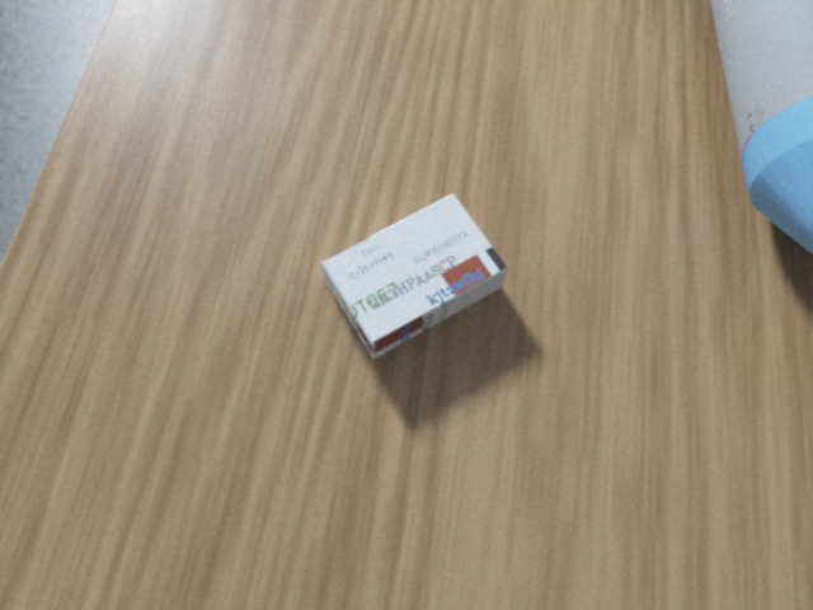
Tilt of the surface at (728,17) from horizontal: 88°
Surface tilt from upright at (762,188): 7°
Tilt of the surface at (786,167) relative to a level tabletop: 73°
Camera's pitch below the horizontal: 67°
